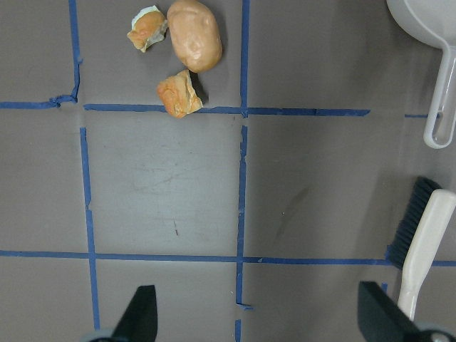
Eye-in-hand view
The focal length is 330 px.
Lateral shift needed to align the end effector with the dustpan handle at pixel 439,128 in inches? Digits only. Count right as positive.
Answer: 9.8
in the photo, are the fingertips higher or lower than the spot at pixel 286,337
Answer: higher
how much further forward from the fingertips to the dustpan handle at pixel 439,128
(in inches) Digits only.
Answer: 10.6
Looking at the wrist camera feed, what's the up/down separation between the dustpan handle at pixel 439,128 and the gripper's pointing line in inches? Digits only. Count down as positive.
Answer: -3.3
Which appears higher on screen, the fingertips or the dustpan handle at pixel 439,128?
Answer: the dustpan handle at pixel 439,128
